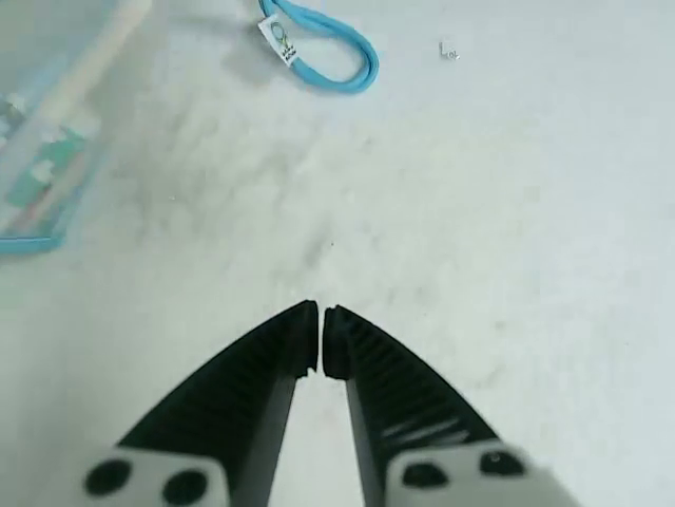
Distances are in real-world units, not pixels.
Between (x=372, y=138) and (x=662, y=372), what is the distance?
0.734 feet

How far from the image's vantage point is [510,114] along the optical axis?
31.4cm

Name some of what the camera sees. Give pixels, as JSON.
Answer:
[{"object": "clear pouch", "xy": [47, 138]}]

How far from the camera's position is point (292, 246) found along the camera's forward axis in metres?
0.288

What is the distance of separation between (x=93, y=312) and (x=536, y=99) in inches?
11.98

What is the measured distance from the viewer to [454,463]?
0.078 meters

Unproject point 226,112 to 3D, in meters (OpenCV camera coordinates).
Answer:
(-0.066, -0.084, 0.302)

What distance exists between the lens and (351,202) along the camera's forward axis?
296 millimetres

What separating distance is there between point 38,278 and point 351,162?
0.195m

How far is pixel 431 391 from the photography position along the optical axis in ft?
0.327

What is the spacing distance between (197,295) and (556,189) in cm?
23.1

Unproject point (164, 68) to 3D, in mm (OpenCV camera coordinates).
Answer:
(-106, -113, 305)

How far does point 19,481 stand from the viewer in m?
0.251

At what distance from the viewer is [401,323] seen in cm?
28.3

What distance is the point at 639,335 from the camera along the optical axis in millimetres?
289
